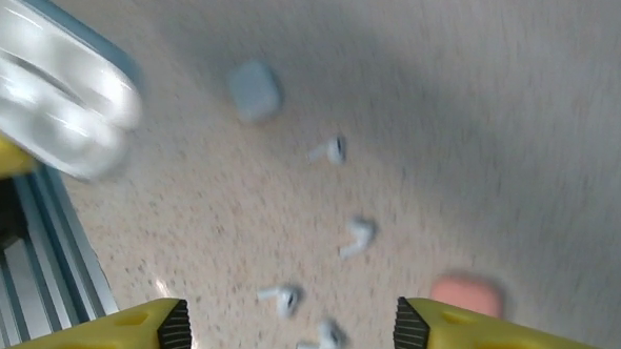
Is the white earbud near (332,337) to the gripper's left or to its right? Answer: right
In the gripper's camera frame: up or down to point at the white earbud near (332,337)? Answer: down
